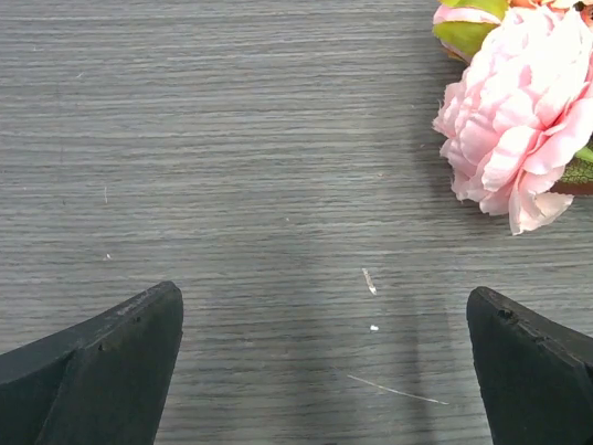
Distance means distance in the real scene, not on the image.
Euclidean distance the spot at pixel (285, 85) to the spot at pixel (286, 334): 11 cm
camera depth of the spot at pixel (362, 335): 18 cm
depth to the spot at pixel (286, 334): 18 cm
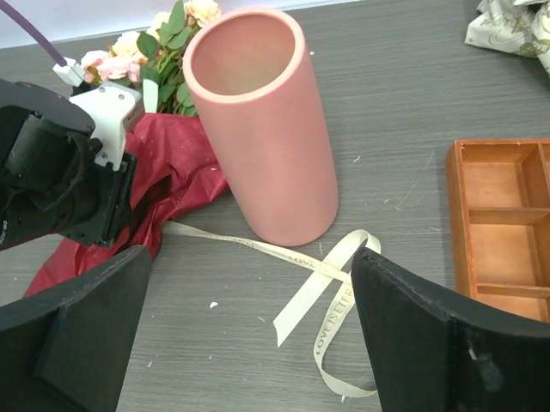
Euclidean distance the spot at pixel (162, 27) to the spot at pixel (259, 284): 45 cm
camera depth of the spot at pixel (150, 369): 45 cm
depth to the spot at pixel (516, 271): 42 cm
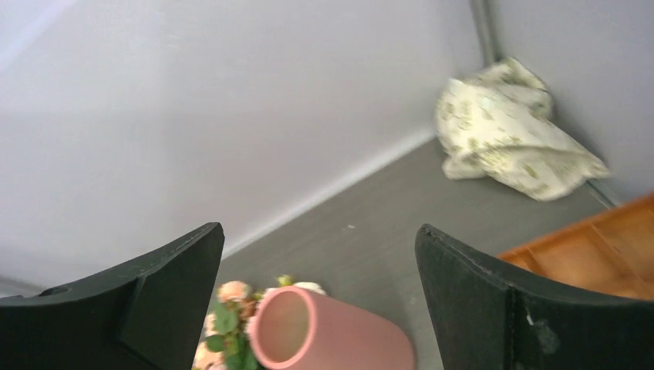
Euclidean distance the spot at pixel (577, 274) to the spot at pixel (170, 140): 71 cm
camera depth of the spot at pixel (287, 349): 40 cm
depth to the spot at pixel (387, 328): 49 cm
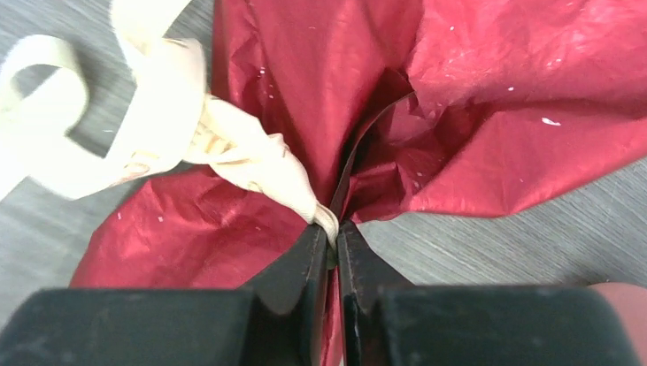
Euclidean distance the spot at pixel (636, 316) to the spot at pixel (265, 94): 25 cm
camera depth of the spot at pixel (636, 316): 22 cm
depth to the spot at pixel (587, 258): 27 cm
